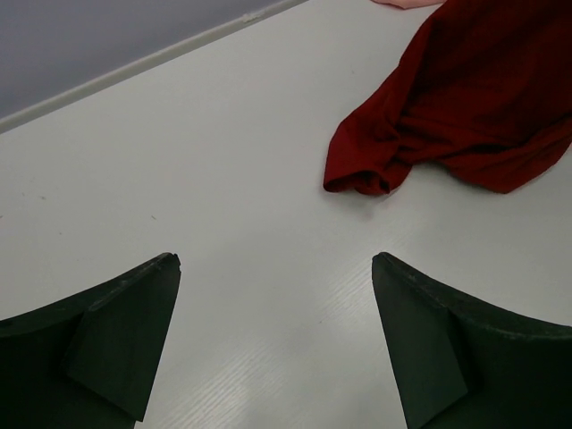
How far does the camera sit from the spot at pixel (435, 395) (mm)? 87
The spot at pixel (86, 349) is how far from the camera (mm)? 82
What's the spatial distance between the spot at pixel (74, 231) and the spot at pixel (86, 349) (mm)? 382
Could you check if the spot at pixel (519, 216) is closer to the camera than 800 millimetres? Return a boolean. true
